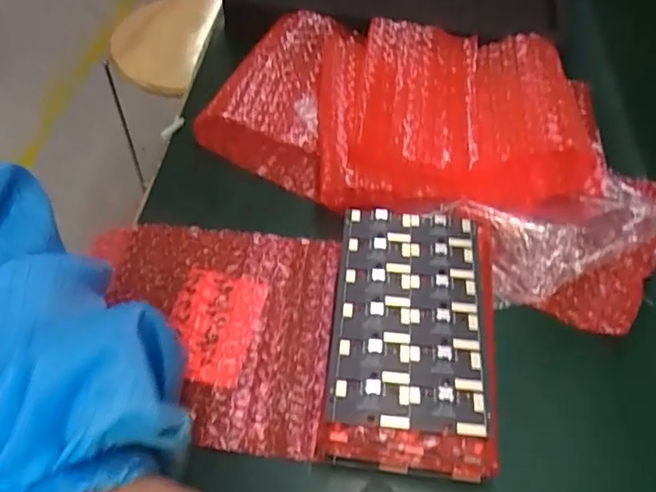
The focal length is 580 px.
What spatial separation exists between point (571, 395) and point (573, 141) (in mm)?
161

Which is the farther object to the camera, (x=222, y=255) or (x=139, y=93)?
(x=139, y=93)

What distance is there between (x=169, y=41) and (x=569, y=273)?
3.547ft

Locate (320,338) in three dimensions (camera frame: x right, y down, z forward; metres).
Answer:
(-0.004, 0.054, 0.338)

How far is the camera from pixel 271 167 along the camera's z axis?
426 mm

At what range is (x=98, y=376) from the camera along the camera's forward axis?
21.4 cm

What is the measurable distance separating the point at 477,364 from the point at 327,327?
0.296 feet

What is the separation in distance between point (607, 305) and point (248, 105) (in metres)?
0.28

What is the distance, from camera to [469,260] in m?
0.34

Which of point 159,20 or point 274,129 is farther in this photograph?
point 159,20

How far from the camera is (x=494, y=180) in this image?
380 millimetres

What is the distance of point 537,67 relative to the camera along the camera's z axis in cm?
42.4

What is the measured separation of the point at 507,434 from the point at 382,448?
0.15 metres

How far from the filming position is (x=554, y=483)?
386 millimetres

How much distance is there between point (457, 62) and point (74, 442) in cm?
37.4

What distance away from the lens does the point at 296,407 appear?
1.026ft

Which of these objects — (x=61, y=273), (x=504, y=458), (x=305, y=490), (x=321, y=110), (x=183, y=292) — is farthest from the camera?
(x=321, y=110)

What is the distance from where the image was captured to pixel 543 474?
386 mm

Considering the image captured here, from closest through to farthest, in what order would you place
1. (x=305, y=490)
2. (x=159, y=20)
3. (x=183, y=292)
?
1. (x=305, y=490)
2. (x=183, y=292)
3. (x=159, y=20)

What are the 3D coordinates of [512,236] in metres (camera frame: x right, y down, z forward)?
(0.116, -0.006, 0.366)

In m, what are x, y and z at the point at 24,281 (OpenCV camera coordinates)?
(-0.126, 0.015, 0.242)

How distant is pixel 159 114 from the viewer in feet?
5.12
